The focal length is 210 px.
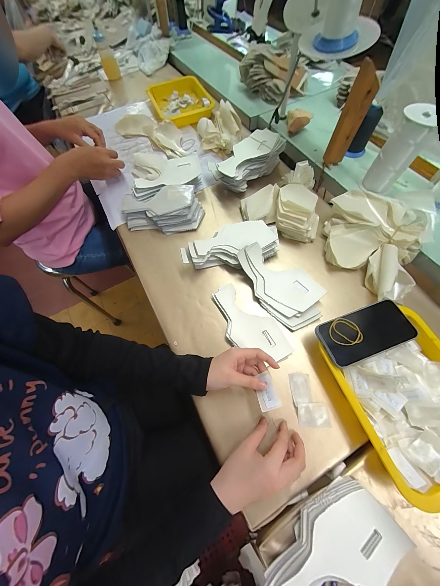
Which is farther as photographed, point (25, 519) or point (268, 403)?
point (268, 403)

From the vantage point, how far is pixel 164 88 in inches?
29.44

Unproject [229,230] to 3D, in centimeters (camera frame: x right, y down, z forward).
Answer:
(2.3, -14.7, 48.2)

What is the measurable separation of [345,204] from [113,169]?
0.616 m

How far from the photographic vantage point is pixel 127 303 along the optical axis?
120.5 centimetres

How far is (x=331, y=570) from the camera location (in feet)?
0.860

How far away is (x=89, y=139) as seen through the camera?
648 millimetres

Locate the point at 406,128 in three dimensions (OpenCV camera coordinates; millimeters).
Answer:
(368, -324, 405)

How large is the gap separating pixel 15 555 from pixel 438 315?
2.238 feet

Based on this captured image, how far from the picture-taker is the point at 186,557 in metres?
0.270

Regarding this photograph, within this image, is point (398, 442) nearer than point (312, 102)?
Yes

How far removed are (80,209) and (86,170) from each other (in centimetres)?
19.0

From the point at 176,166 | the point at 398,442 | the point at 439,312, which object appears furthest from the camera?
the point at 176,166

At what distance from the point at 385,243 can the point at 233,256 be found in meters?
0.323

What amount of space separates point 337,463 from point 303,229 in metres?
0.439

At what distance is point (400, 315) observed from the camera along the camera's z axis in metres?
0.371

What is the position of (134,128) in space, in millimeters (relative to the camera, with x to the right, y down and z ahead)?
(-281, -541, 675)

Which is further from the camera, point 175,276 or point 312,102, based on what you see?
point 312,102

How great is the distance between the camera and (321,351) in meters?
0.362

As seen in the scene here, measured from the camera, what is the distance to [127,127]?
0.679 meters

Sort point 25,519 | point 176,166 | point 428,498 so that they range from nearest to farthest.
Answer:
1. point 25,519
2. point 428,498
3. point 176,166

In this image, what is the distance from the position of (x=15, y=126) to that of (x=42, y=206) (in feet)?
0.706

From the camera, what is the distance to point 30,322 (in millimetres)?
276
